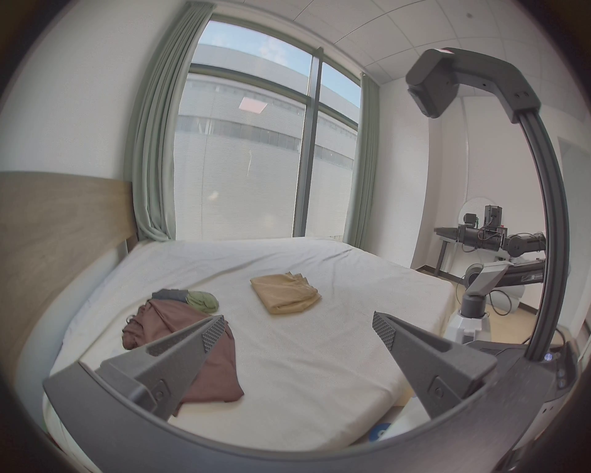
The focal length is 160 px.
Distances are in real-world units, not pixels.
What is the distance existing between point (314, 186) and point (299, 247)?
32.46 inches

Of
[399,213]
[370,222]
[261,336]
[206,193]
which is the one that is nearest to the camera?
[261,336]

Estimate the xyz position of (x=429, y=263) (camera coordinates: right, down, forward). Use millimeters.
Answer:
(2128, 423, 2050)

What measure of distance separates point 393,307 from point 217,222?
152.0cm

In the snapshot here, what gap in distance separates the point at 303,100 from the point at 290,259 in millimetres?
1808

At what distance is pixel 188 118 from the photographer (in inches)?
41.51

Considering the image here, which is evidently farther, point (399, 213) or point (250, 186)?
point (399, 213)

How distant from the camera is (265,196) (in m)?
1.644

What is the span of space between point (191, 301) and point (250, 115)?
169.1 cm

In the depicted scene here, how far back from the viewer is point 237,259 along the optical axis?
97.4 cm

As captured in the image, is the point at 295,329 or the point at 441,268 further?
the point at 441,268

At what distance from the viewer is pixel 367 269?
1029 mm

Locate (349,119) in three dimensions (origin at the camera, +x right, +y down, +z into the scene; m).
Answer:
(0.769, -1.673, 1.883)

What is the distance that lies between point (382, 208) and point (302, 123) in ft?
5.066

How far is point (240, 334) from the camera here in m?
0.430

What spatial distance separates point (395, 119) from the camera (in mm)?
1747

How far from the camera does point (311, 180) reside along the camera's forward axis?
178.7cm

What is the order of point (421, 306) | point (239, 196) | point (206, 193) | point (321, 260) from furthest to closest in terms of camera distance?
point (239, 196), point (206, 193), point (321, 260), point (421, 306)

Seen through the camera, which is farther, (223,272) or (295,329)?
(223,272)

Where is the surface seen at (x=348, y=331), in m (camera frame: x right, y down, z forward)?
(0.181, 0.325, 0.482)

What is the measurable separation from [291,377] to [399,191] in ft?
7.533

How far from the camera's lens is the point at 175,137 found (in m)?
1.046

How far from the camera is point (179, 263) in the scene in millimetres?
786
